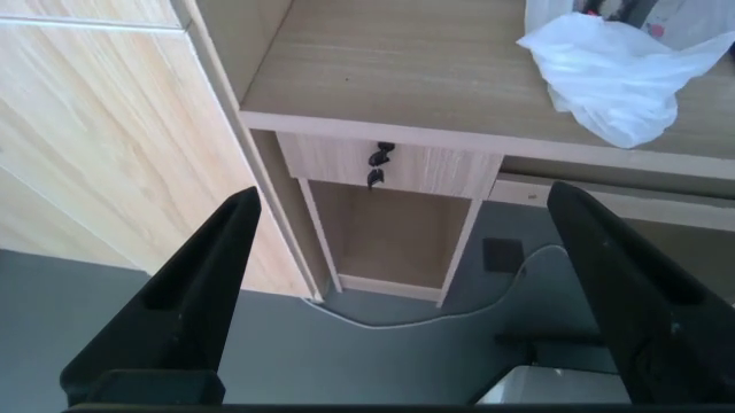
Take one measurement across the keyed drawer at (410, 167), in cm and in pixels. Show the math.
Physical span ≈ 28.0 cm
Edge pixels: (284, 153), (495, 177)
Apparent span = √((495 - 284)² + (177 - 153)²) = 212 px
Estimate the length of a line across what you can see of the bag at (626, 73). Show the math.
Physical span ≈ 12.3 cm
Edge pixels: (626, 24), (626, 147)
Apparent span = 147 - 24 = 123 px
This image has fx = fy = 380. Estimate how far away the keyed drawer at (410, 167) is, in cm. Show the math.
Distance from the camera = focal length × physical span / apparent span = 380 × 28.0 / 212 = 50.2 cm
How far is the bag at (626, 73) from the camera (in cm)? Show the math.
Distance from the camera = focal length × physical span / apparent span = 380 × 12.3 / 123 = 38.0 cm
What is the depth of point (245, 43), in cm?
43.1
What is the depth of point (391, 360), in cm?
92.9
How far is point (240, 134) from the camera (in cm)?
46.2
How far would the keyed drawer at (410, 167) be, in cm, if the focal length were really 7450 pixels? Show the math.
Distance from the camera = focal length × physical span / apparent span = 7450 × 28.0 / 212 = 984.0 cm
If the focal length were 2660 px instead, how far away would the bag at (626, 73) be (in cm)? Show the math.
Distance from the camera = focal length × physical span / apparent span = 2660 × 12.3 / 123 = 266.0 cm
